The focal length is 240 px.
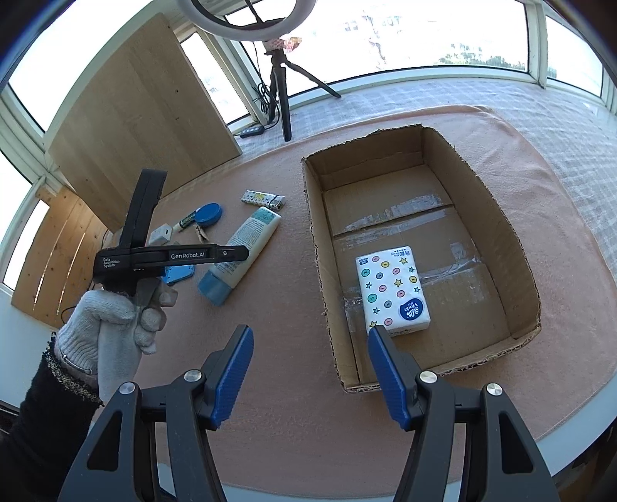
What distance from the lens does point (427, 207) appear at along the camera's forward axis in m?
0.25

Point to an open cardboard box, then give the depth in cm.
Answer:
(320, 246), 21.9 cm

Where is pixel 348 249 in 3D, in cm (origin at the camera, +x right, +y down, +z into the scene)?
(4.3, -2.1, 26.5)

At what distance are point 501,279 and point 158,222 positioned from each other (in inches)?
24.90

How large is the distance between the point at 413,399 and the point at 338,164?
0.920 feet

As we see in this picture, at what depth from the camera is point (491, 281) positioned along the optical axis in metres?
0.19

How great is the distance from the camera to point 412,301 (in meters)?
0.18

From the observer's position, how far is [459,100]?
33.8 centimetres

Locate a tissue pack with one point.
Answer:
[391, 289]

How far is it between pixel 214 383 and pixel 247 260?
0.763 feet

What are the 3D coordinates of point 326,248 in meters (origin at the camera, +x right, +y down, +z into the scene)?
(0.017, -0.020, 0.240)

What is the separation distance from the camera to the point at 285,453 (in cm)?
18.8

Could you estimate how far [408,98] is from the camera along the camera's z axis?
0.39 m

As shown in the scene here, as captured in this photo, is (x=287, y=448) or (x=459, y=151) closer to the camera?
(x=287, y=448)

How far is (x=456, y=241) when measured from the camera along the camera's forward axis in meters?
0.22

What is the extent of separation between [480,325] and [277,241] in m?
0.26

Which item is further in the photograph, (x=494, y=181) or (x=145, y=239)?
(x=494, y=181)

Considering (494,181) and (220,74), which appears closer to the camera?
(494,181)

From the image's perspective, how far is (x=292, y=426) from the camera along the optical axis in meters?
0.20
